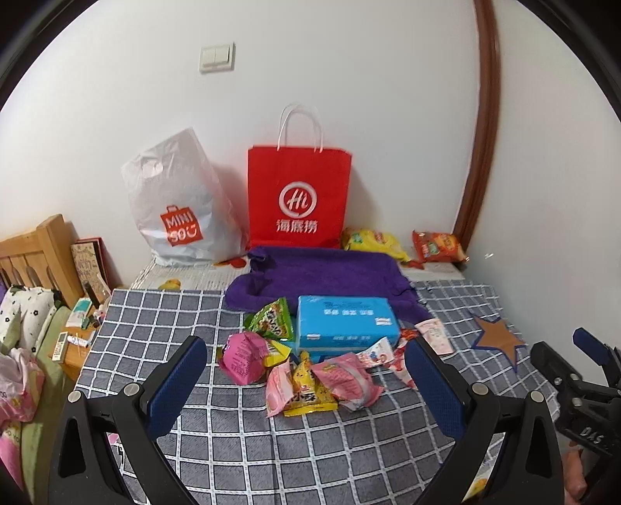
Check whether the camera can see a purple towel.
Yes
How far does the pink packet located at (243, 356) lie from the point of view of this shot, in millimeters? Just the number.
276
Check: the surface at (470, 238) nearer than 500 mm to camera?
No
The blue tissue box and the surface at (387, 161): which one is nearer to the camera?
blue tissue box
